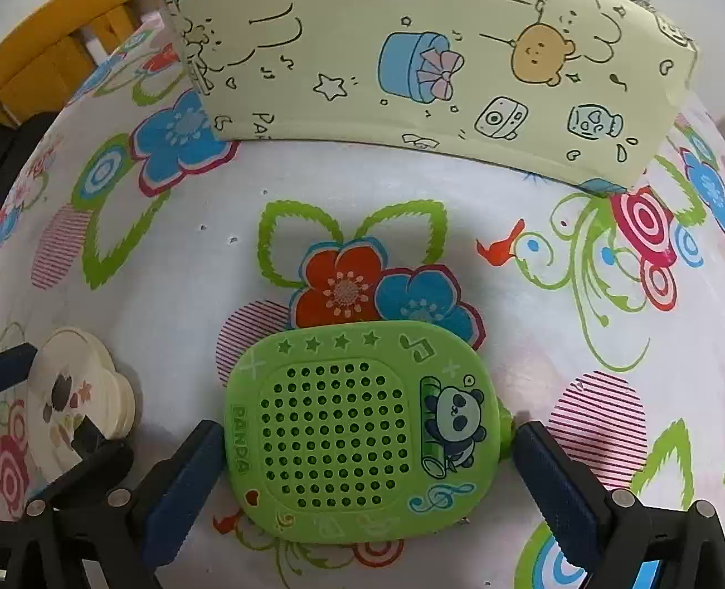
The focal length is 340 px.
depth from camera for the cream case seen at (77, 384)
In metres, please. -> Roughly 0.10 meters
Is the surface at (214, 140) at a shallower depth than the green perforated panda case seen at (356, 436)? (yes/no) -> No
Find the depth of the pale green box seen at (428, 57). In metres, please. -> Roughly 0.10 meters
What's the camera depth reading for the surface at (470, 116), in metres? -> Roughly 0.12 meters
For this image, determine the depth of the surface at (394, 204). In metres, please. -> Roughly 0.14 meters
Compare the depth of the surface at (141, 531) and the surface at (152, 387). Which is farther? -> The surface at (152, 387)
